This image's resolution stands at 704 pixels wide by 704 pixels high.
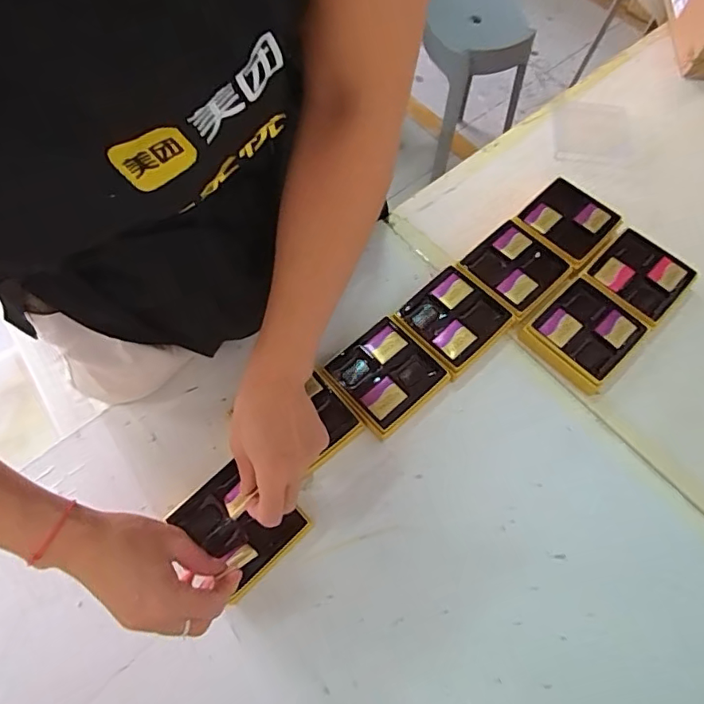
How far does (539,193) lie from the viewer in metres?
0.65

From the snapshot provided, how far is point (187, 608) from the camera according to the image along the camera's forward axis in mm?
371

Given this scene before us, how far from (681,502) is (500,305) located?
26.7cm

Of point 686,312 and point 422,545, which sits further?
point 686,312

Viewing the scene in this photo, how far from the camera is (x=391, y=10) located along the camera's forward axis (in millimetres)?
248

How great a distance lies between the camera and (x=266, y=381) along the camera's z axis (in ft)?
1.30

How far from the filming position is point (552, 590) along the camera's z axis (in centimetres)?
47.3

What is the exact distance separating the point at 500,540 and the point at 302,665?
0.697 feet

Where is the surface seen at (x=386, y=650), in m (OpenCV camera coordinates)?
(0.031, 0.265, 0.454)

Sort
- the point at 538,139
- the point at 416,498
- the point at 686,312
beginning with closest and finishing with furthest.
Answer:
1. the point at 416,498
2. the point at 686,312
3. the point at 538,139

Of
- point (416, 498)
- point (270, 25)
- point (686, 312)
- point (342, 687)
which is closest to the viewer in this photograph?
point (270, 25)

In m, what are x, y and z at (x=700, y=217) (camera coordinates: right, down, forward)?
(0.431, -0.166, 0.636)

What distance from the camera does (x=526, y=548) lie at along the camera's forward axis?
48.8 centimetres

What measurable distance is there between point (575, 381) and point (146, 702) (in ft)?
1.66

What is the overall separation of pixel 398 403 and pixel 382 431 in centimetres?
3.3

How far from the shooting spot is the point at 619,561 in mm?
484

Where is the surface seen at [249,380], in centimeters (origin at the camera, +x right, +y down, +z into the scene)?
(-8.0, 2.2, 40.3)

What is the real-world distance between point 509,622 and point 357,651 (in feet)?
0.46

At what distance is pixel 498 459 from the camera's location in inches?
20.51

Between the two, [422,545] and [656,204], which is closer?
[422,545]

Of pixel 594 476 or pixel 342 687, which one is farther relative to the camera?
pixel 594 476

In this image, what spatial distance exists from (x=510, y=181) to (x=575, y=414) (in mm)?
342

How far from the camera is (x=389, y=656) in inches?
17.80
